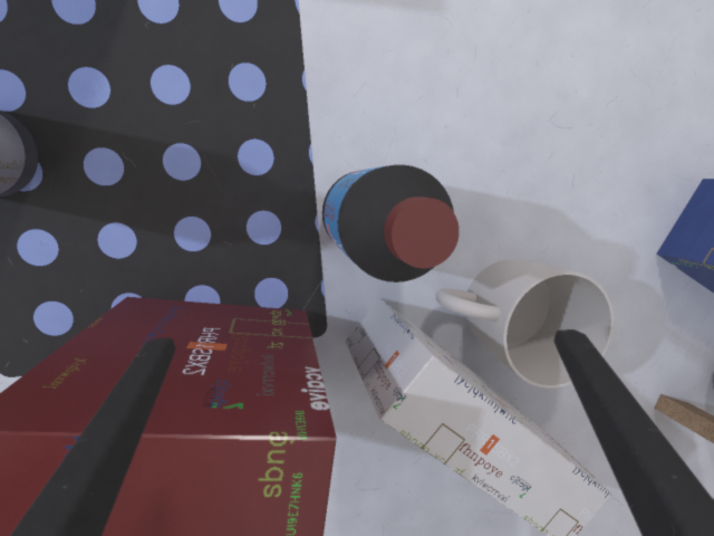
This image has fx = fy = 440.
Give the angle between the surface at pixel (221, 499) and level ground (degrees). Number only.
0
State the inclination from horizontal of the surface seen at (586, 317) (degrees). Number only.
89
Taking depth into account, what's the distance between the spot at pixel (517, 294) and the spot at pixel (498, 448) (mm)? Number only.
94
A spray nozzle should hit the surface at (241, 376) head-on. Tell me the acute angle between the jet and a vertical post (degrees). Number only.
90
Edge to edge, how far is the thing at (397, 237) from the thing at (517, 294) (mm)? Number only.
39
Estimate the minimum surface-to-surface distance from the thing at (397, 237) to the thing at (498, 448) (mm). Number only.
35
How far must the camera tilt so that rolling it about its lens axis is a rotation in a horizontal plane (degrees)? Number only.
15
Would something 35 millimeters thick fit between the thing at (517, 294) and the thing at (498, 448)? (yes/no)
No
